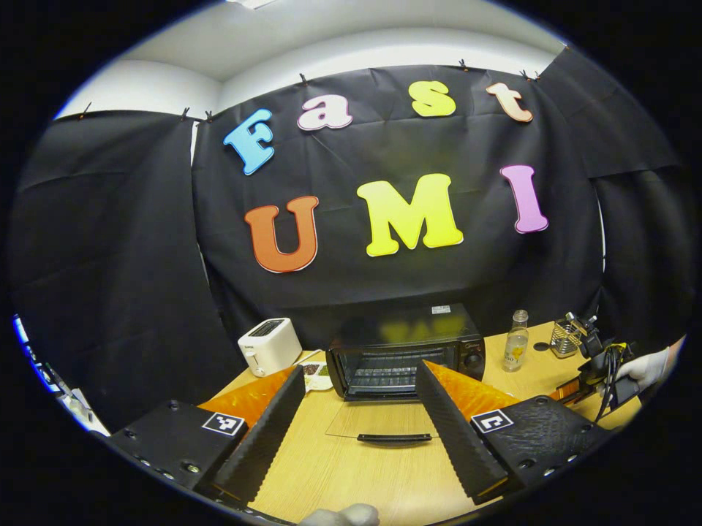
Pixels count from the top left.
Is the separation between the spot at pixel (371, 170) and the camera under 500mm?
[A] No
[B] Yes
A
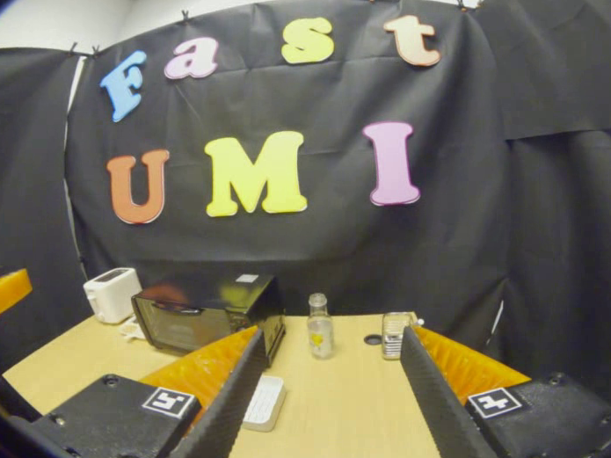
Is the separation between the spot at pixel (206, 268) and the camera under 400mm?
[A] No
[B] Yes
A
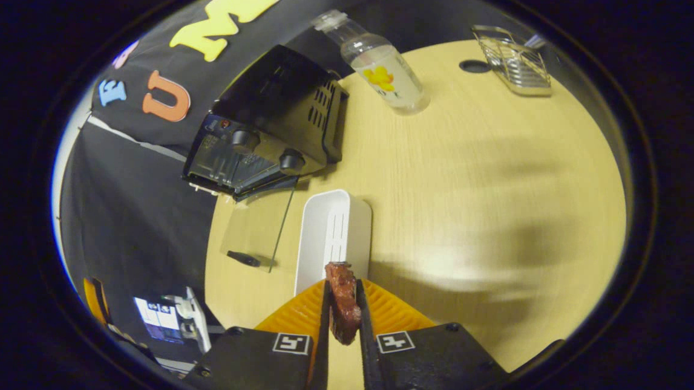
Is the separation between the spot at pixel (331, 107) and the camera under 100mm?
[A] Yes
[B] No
B
